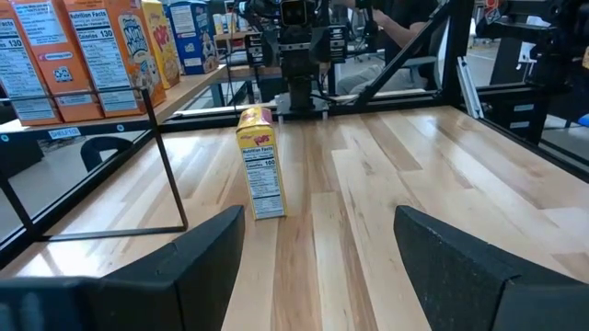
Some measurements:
- How far left/right must the TCP travel to sit in line with the lone box at (x=259, y=175)?
- left 5 centimetres
